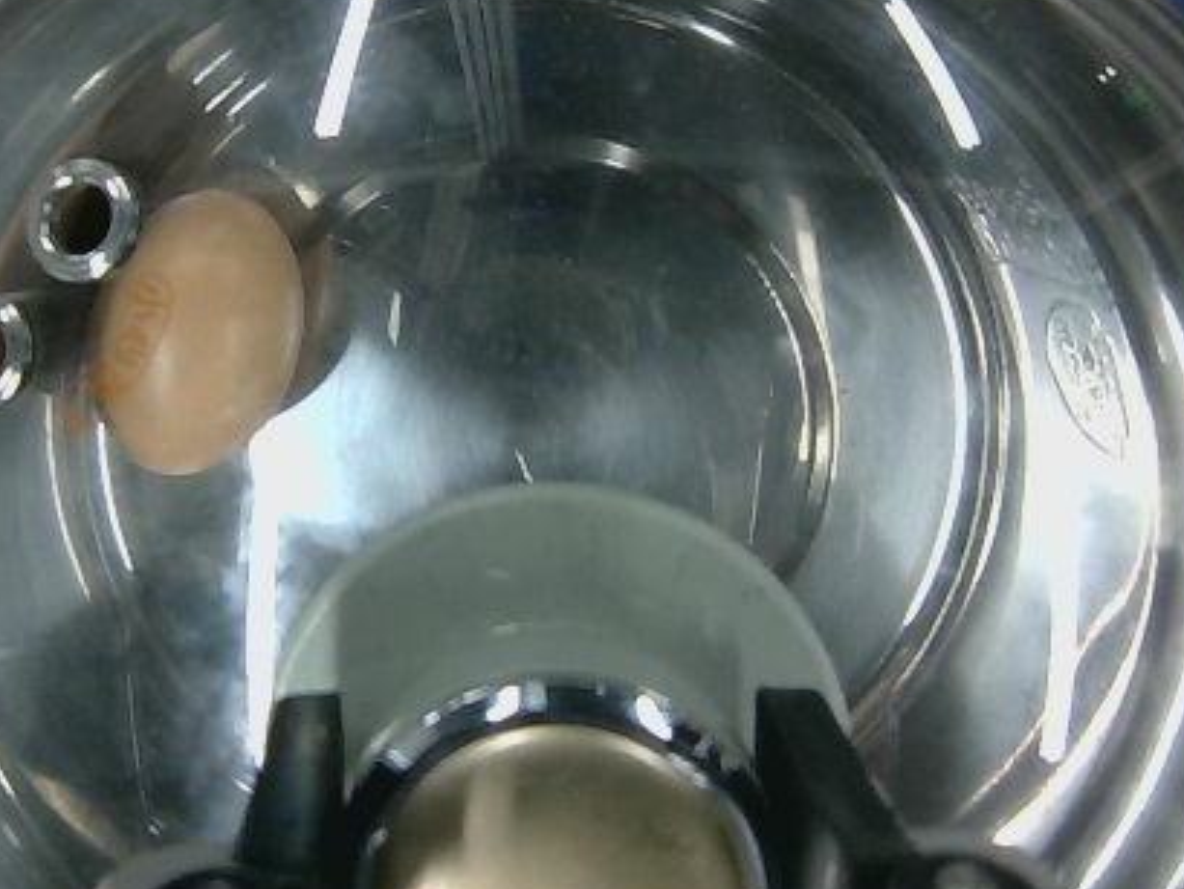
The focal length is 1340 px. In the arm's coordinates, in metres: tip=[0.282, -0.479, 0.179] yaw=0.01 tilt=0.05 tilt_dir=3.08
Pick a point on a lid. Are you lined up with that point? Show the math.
Lid: at (713, 163)
Spot straight below the gripper: (548, 775)
Error right in the image ~ 0.039 m
Error up in the image ~ 0.072 m
Image right, in the arm's axes = (cos(yaw), sin(yaw)) = (cos(0.01), sin(0.01)) = (1.000, 0.010)
Image up, in the arm's axes = (-sin(yaw), cos(yaw)) = (-0.010, 1.000)
Move = error right * image right + error up * image up = 0.039 * (1.000, 0.010) + 0.072 * (-0.010, 1.000) = (0.038, 0.072) m
Goal = tip + move = (0.282, -0.479) + (0.038, 0.072) = (0.320, -0.407) m
Length of the move = sqrt(0.038**2 + 0.072**2) = 0.081 m
Lined up (within 0.02 m)? 0.081 >= 0.02, so no
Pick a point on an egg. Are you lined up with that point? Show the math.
Egg: at (198, 331)
Spot straight below the gripper: (548, 775)
Error right in the image ~ -0.064 m
Error up in the image ~ 0.042 m
Image right, in the arm's axes = (cos(yaw), sin(yaw)) = (cos(0.01), sin(0.01)) = (1.000, 0.010)
Image up, in the arm's axes = (-sin(yaw), cos(yaw)) = (-0.010, 1.000)
Move = error right * image right + error up * image up = -0.064 * (1.000, 0.010) + 0.042 * (-0.010, 1.000) = (-0.064, 0.041) m
Goal = tip + move = (0.282, -0.479) + (-0.064, 0.041) = (0.218, -0.438) m
Length of the move = sqrt((-0.064)**2 + 0.041**2) = 0.076 m
Lined up (within 0.02 m)? 0.076 >= 0.02, so no
